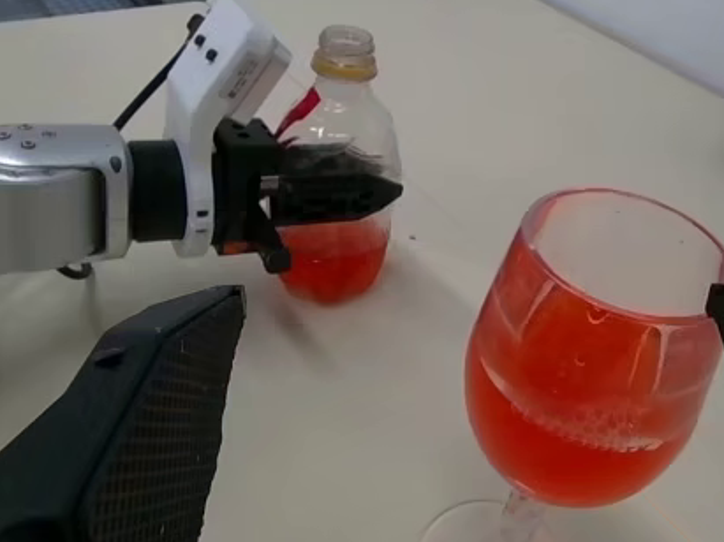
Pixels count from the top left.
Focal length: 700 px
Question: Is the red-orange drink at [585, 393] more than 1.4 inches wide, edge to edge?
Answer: Yes

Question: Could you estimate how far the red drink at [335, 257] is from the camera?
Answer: 37.0 centimetres

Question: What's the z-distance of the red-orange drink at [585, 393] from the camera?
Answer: 17.0 centimetres

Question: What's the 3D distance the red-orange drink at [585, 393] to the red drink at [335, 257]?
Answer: 21.8 centimetres

